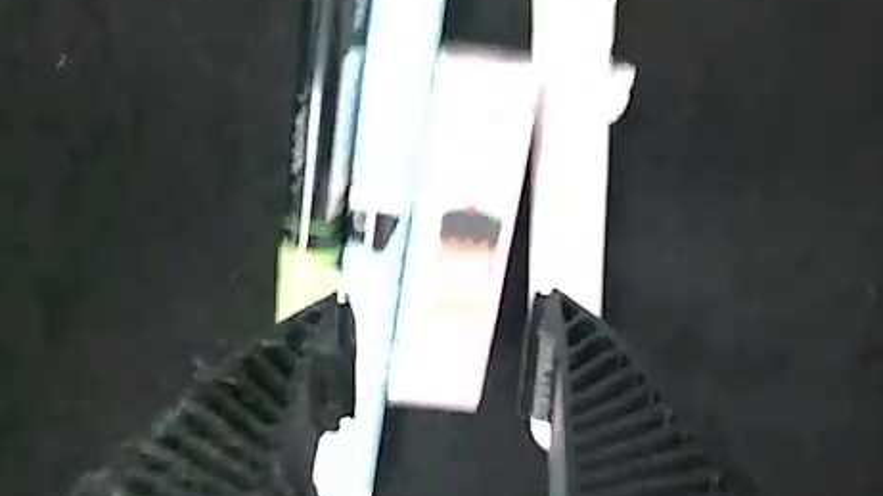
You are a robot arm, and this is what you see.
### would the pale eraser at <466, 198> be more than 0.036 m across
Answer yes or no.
no

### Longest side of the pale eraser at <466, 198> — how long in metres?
0.068 m

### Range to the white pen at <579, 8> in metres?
0.141 m

